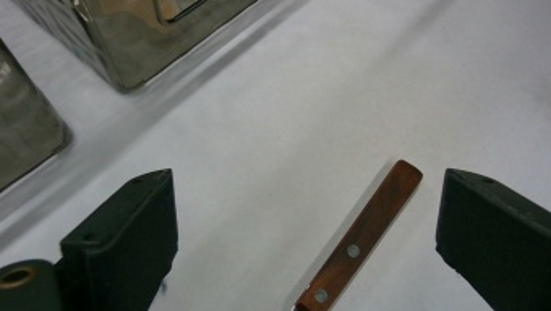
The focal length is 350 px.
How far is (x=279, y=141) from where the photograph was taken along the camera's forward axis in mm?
204

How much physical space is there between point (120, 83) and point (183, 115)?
3.9cm

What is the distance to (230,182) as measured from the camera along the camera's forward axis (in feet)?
0.622

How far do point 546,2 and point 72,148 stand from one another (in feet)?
1.195

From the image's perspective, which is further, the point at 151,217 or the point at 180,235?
the point at 180,235

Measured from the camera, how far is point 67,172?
18.3cm

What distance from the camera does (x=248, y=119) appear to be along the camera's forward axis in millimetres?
208

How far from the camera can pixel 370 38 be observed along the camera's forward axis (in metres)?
0.247

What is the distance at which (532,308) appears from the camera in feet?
0.223

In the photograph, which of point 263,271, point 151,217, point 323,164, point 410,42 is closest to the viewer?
point 151,217

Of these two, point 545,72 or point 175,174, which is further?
point 545,72

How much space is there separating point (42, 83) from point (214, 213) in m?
0.129

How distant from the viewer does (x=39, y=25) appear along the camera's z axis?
222 millimetres

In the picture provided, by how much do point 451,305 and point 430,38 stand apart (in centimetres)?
18.0

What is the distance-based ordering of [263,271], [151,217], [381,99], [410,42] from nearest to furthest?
[151,217], [263,271], [381,99], [410,42]

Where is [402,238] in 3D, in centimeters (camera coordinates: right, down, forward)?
(6.8, 4.5, 18.5)

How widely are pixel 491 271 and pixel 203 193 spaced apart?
0.139 metres

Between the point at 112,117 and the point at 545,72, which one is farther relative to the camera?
the point at 545,72

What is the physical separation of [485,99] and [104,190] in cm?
24.1

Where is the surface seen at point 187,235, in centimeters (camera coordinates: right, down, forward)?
(-4.4, 4.0, 17.5)

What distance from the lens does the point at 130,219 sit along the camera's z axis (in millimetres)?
71

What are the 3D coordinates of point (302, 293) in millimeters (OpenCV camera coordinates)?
(13, 65, 162)

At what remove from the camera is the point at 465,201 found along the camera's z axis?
8.4cm
